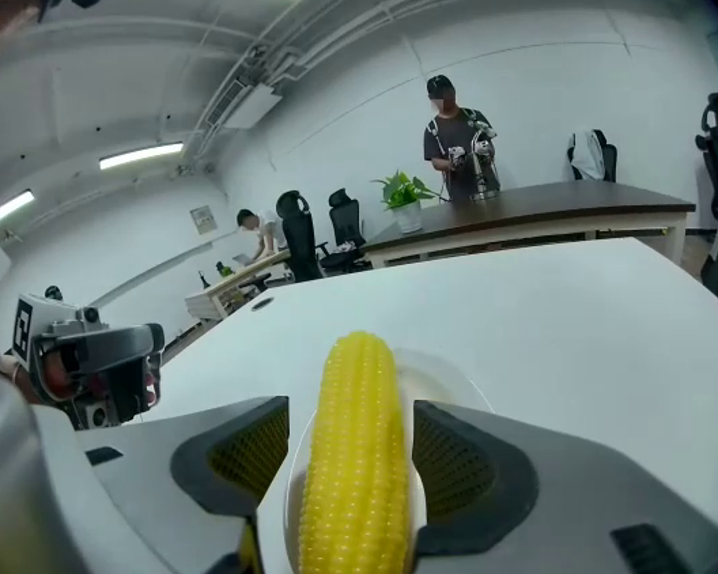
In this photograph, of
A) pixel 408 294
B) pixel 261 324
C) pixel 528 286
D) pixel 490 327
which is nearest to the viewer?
pixel 490 327

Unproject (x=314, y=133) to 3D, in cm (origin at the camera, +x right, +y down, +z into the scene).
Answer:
(-63.1, -232.2, 270.8)

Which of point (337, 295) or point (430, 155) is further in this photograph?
point (430, 155)

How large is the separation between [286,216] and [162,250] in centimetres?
401.2

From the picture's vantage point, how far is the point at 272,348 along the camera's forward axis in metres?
0.293

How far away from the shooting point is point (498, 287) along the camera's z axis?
25.0 cm

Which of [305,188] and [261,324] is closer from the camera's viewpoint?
[261,324]

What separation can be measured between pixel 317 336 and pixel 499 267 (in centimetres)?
30.3

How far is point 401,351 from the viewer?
19.8 centimetres

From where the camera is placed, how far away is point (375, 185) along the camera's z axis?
2.732m

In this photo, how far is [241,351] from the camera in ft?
1.038

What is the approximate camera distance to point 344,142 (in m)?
2.603

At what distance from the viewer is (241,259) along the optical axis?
2.379 m

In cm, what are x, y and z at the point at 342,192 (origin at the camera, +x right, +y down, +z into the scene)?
(-20.0, -117.5, 244.8)

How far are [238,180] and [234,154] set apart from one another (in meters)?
0.564

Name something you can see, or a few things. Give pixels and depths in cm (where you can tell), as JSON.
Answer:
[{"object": "ribbed yellow corn cob", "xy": [351, 490]}, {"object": "small pale round plate", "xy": [461, 384], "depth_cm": 14.4}]

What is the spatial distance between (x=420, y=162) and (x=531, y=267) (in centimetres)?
260.9

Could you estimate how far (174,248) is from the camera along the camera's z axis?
131.76 inches
